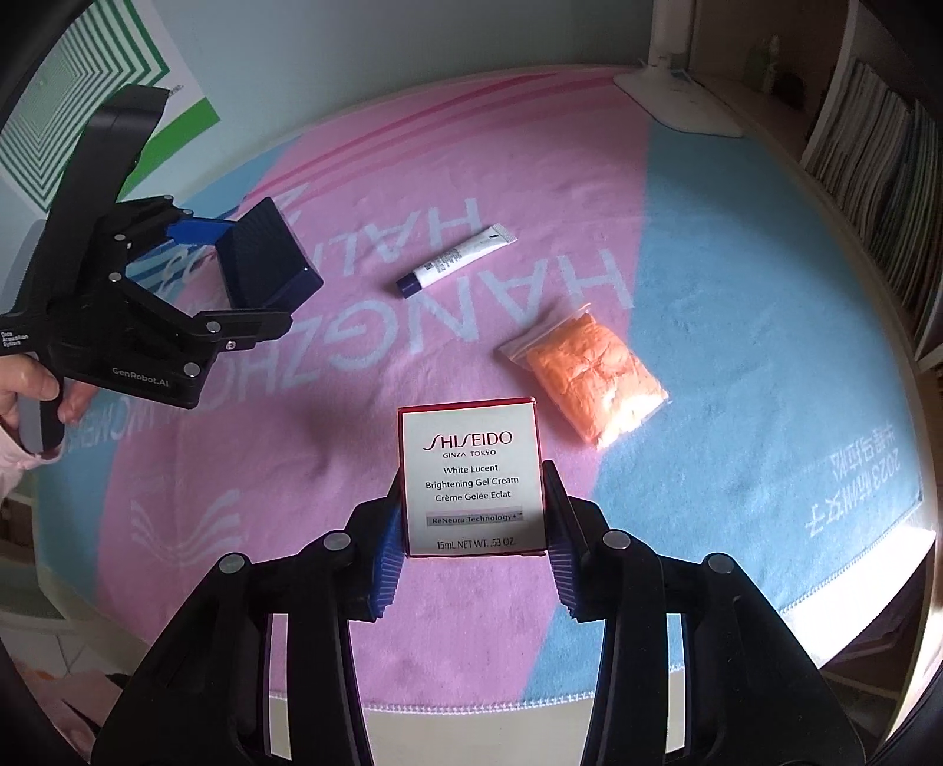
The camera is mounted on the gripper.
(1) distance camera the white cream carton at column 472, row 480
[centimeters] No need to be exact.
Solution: Looks like 9 cm.
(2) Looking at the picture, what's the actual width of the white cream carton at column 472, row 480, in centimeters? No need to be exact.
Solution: roughly 4 cm
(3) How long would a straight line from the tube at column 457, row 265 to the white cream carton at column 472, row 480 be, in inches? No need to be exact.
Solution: Close to 6 in.
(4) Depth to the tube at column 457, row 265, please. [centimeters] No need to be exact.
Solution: Depth: 21 cm.
